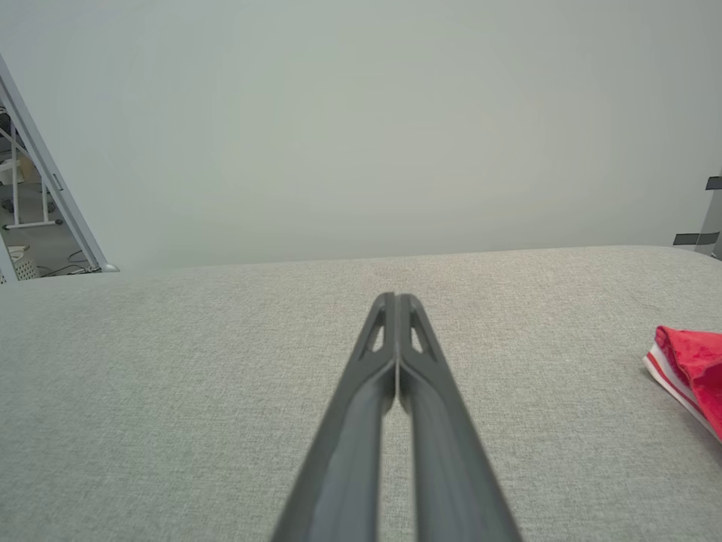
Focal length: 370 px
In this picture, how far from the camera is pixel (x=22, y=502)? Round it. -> Roughly 24 cm.
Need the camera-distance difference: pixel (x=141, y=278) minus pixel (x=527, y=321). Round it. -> Around 19 cm deeper.
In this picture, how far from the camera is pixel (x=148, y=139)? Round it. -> Its depth is about 69 cm.
